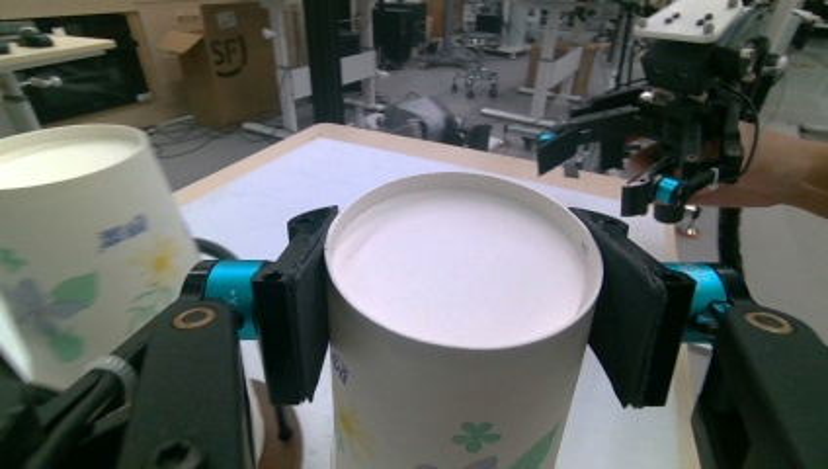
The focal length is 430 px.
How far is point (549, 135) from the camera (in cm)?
32.5
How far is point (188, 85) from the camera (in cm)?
240.6
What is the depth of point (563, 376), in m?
0.08
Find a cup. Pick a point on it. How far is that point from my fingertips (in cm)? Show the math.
Where the fingertips would meet: at (450, 262), depth: about 11.4 cm
Cup: at (463, 258), depth: about 9.0 cm
Forward = object depth - fingertip depth = 9.0 - 11.4 = -2.4 cm
Right of the fingertips: about 0.1 cm
Down from the fingertips: about -0.2 cm
Distance = sqrt(forward^2 + right^2 + down^2) = sqrt((-2.4)^2 + 0.1^2 + (-0.2)^2) = 2.4 cm
